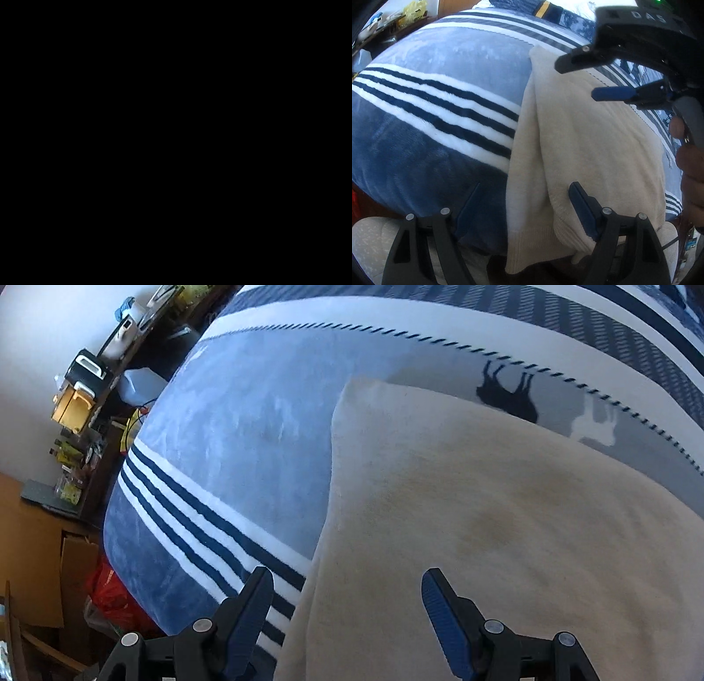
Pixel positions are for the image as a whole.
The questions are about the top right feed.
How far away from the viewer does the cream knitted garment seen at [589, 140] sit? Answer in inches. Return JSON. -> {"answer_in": 6.3}
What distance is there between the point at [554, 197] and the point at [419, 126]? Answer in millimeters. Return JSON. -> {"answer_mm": 164}
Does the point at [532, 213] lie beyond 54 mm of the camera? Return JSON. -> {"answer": true}
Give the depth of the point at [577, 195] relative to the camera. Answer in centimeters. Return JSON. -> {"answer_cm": 9.7}
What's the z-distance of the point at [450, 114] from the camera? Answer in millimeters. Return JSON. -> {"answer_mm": 137}
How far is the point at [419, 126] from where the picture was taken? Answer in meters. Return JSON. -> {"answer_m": 0.118}
